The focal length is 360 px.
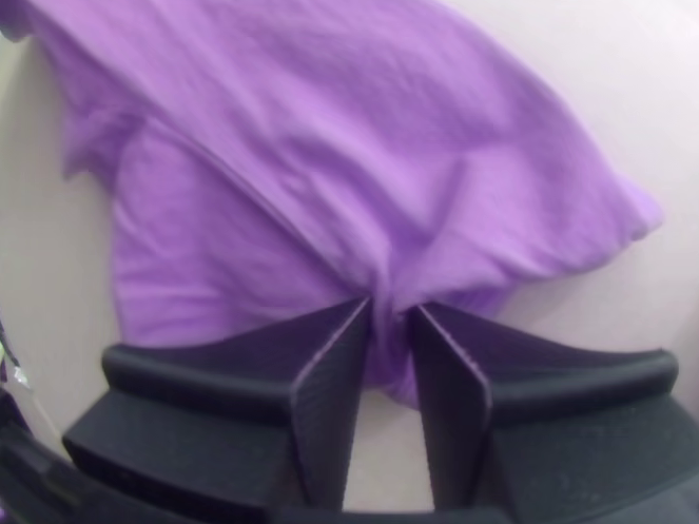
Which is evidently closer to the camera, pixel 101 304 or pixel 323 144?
pixel 323 144

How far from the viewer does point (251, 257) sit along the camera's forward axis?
129mm

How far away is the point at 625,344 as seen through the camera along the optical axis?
4.82 inches

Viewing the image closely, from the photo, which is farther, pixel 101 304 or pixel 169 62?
pixel 101 304

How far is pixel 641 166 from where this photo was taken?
11.2 centimetres

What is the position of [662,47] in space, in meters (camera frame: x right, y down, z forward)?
(0.144, -0.095, 0.097)

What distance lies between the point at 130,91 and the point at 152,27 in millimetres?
34

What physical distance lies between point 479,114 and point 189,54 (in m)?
0.122

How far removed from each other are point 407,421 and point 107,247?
0.214 m

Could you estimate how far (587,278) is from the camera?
125mm

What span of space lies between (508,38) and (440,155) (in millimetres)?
68

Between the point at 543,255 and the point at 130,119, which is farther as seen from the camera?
the point at 130,119

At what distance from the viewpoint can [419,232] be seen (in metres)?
0.116

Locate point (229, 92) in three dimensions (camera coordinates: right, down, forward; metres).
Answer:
(-0.048, -0.063, 0.124)

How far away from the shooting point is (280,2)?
120 millimetres

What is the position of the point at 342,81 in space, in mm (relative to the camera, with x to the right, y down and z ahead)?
(-4, -64, 119)

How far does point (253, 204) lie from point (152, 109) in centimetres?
6.5

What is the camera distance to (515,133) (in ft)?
0.365

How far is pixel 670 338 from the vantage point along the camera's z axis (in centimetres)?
11.5

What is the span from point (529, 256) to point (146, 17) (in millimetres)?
200

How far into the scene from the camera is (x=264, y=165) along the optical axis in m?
0.123
